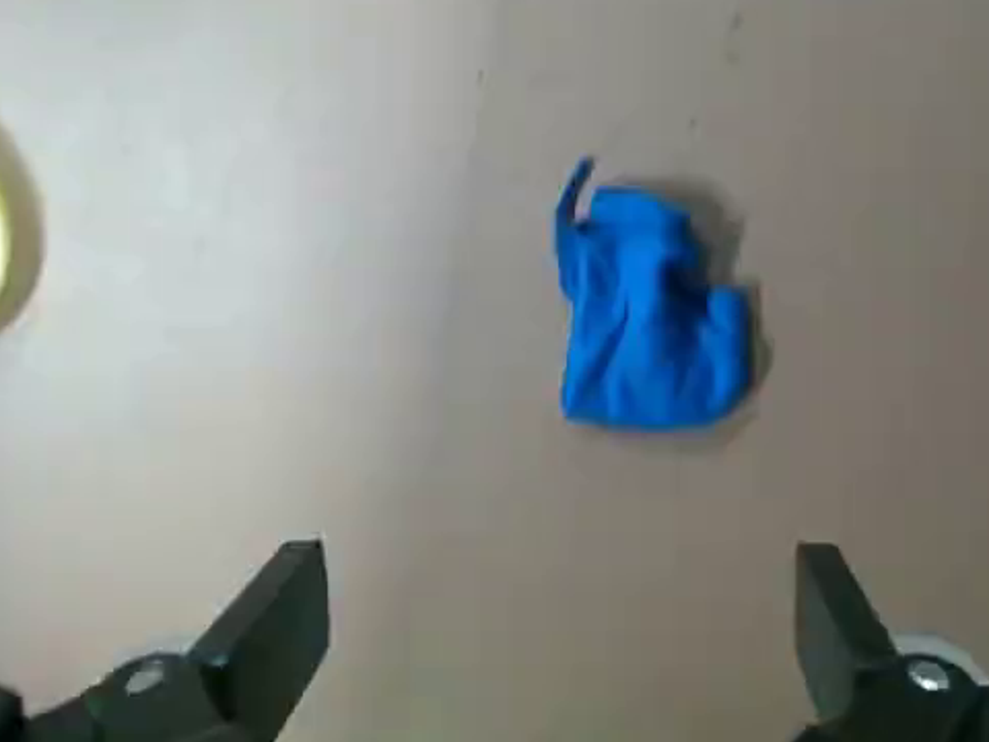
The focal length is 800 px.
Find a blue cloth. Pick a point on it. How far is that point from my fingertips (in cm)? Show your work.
Where the fingertips would meet: pixel (566, 551), depth ≈ 15.6 cm
Blue cloth: pixel (660, 341), depth ≈ 46.9 cm
Forward = object depth − fingertip depth = 46.9 − 15.6 = 31.3 cm
Right of the fingertips ≈ 3.8 cm
Down from the fingertips ≈ -1.4 cm
Straight-line distance = √(forward² + right² + down²) = √(31.3² + 3.8² + (-1.4)²) = 31.6 cm
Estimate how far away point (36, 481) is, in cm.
54.8
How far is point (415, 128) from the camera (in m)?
0.482
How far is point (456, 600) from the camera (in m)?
0.547
